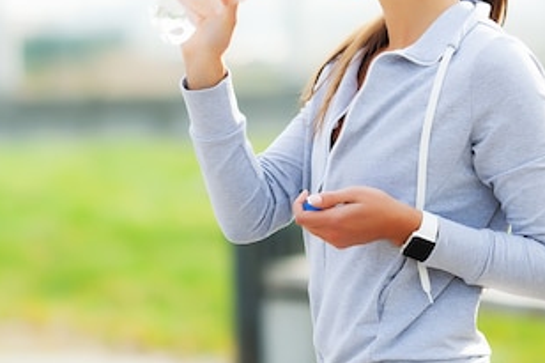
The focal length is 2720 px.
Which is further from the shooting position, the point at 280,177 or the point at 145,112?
the point at 145,112

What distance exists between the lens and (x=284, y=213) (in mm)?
4265

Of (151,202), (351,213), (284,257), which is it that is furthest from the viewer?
(151,202)

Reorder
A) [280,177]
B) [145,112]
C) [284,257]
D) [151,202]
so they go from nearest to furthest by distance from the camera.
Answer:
[280,177], [284,257], [151,202], [145,112]

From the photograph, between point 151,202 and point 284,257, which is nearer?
point 284,257

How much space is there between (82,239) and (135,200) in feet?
9.70

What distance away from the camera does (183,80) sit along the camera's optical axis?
13.4 feet

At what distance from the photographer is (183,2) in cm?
399

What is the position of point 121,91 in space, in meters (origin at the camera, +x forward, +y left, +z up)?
(38.71, 2.15, 1.28)

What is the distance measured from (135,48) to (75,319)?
22.0 metres

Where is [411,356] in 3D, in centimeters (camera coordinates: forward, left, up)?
(375, -19, -24)

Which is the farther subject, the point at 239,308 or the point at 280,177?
the point at 239,308

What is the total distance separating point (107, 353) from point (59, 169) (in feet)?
45.6

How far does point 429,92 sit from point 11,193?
23714 millimetres

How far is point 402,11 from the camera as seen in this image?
3972 mm

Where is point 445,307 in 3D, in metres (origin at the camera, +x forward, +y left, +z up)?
(3.79, -0.24, -0.17)

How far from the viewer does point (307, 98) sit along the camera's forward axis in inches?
171

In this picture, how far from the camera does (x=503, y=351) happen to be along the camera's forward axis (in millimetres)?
15209

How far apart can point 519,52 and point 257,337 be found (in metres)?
9.31

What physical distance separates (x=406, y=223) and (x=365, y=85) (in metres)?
0.34

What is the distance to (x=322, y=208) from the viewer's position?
12.0 feet

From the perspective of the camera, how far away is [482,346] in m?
3.87

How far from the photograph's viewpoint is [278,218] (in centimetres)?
426
